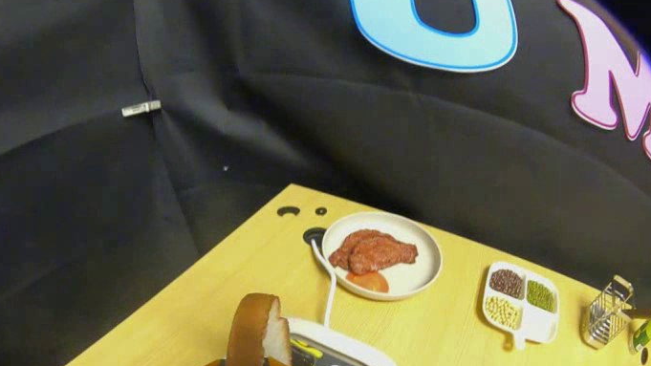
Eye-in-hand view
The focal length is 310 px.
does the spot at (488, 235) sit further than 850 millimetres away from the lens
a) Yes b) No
b) No
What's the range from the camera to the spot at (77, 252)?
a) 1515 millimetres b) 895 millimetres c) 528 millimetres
c) 528 millimetres
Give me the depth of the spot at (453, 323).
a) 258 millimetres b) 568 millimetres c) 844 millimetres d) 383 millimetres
d) 383 millimetres
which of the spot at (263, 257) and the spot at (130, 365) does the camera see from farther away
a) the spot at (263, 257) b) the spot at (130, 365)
a) the spot at (263, 257)
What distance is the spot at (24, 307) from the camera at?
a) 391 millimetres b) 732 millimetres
a) 391 millimetres
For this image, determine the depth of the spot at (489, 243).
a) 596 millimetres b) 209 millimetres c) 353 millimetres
a) 596 millimetres
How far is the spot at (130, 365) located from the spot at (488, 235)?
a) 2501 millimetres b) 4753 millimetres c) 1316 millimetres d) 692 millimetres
d) 692 millimetres
